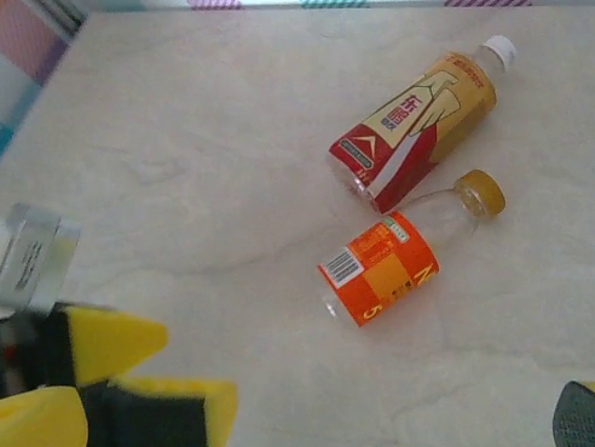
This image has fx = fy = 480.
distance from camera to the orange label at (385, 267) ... 13.4in
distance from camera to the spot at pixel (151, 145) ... 22.5in
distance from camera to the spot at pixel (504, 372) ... 13.2in
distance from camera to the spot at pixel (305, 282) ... 16.6in
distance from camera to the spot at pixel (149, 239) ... 20.1in
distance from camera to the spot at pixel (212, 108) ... 22.1in
